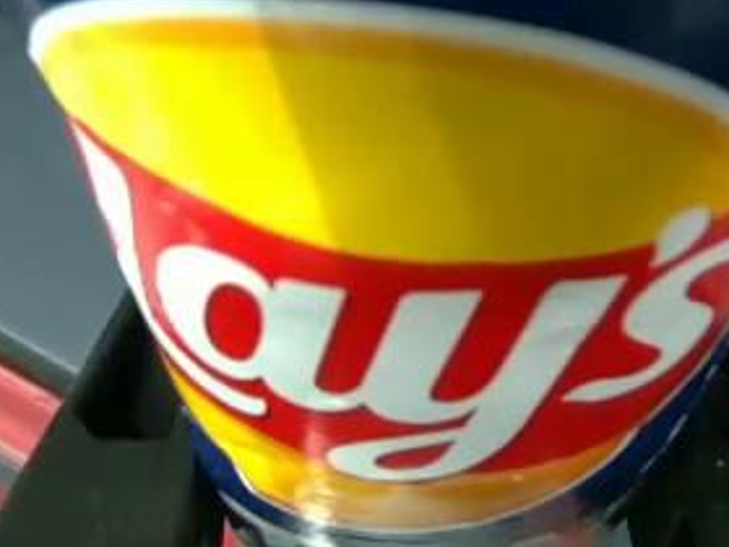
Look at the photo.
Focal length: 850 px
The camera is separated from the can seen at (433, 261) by 5.0 centimeters.
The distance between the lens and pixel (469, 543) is 7.7 centimeters.
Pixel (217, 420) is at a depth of 6.9 centimeters.
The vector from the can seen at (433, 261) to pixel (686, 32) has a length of 1.8 centimeters.
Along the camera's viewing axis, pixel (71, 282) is 32.5 centimeters out.
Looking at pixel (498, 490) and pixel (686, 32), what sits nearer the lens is pixel (686, 32).
